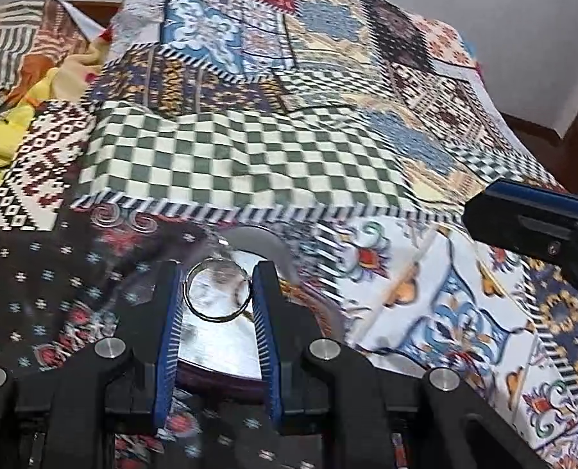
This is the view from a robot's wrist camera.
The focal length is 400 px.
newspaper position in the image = no newspaper in view
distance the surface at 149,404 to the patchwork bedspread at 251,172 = 24 cm
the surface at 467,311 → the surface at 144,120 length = 30 cm
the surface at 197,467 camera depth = 17 cm
